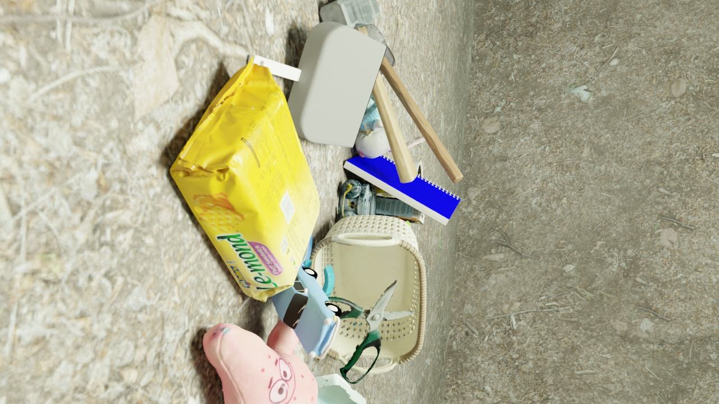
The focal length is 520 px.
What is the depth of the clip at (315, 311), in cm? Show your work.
Edges: (315, 277), (311, 356)
Physical size: about 10.8 cm
Size in the image = sqrt((315 - 311)^2 + (356 - 277)^2) = 79 px
Depth = focal length * physical size / size in the image = 520 * 10.8 / 79 = 71.1 cm
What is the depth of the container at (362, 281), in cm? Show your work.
Edges: (371, 215), (371, 374)
Physical size: about 25.9 cm
Size in the image = 374 - 215 = 159 px
Depth = focal length * physical size / size in the image = 520 * 25.9 / 159 = 84.7 cm
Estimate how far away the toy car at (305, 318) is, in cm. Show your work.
Edges: (275, 294), (325, 356)
Physical size: about 9.6 cm
Size in the image = sqrt((325 - 275)^2 + (356 - 294)^2) = 80 px
Depth = focal length * physical size / size in the image = 520 * 9.6 / 80 = 62.4 cm
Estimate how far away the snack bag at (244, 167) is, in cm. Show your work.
Edges: (209, 103), (300, 265)
Physical size: about 20.6 cm
Size in the image = sqrt((300 - 209)^2 + (265 - 103)^2) = 186 px
Depth = focal length * physical size / size in the image = 520 * 20.6 / 186 = 57.6 cm
